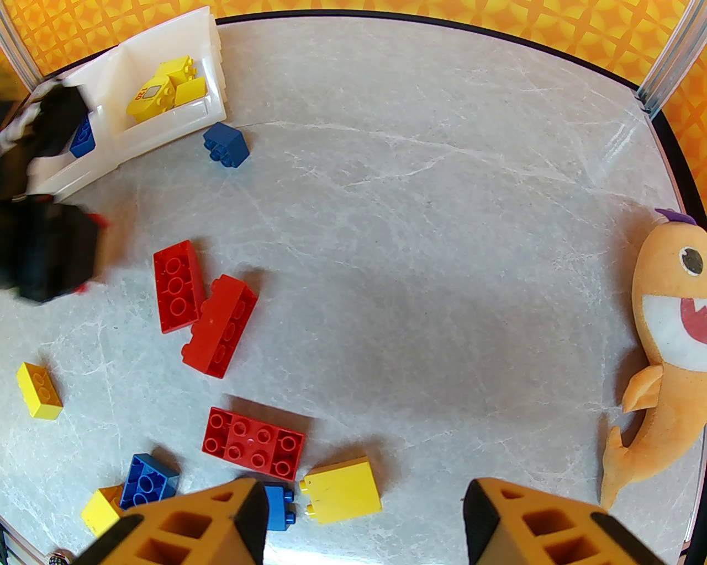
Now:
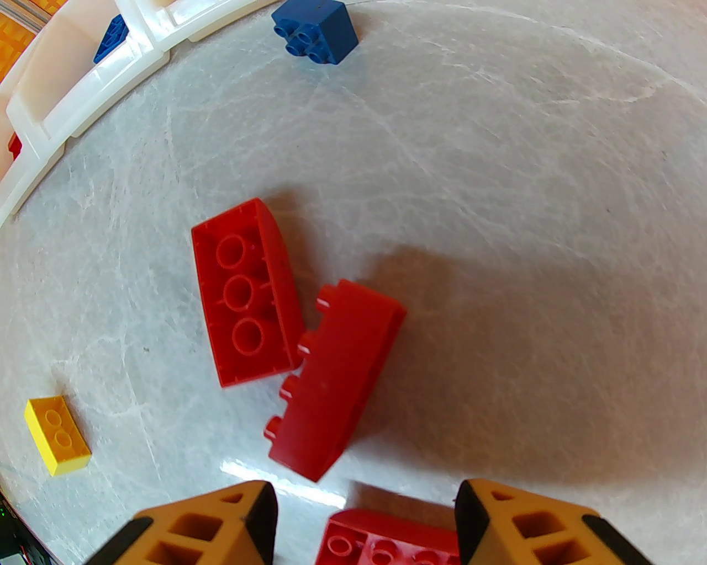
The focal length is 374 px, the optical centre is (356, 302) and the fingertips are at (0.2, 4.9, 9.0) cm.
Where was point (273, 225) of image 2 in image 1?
[194, 255]
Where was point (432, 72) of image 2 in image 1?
[286, 172]
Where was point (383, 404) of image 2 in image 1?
[244, 347]
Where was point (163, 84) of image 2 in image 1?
[135, 167]
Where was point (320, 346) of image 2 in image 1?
[210, 304]
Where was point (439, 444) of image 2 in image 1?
[274, 370]
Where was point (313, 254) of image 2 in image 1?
[213, 272]
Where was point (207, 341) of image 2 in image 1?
[156, 313]
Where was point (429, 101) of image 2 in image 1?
[281, 190]
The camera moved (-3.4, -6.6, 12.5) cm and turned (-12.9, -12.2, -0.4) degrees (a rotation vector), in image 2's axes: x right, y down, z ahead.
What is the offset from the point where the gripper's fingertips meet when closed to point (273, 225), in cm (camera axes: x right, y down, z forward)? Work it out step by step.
Same point in image 1: (194, 255)
Lens distortion: too large to triangulate
Depth by eye ≈ 13.7 cm
Right of the camera ≈ -3.2 cm
Down from the camera ≈ -2.9 cm
From the fingertips = (right, down, depth) - fingertips = (-3.2, -2.9, 13.7) - (0.2, 4.9, 9.0) = (-3.4, -7.8, 4.7) cm
Between the fingers? no
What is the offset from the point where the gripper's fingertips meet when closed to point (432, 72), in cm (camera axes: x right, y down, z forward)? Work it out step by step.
Same point in image 1: (286, 172)
Lens distortion: too large to triangulate
Depth by eye ≈ 14.6 cm
Right of the camera ≈ 3.6 cm
Down from the camera ≈ -10.9 cm
From the fingertips = (right, down, depth) - fingertips = (3.6, -10.9, 14.6) - (0.2, 4.9, 9.0) = (3.4, -15.8, 5.6) cm
Between the fingers? no
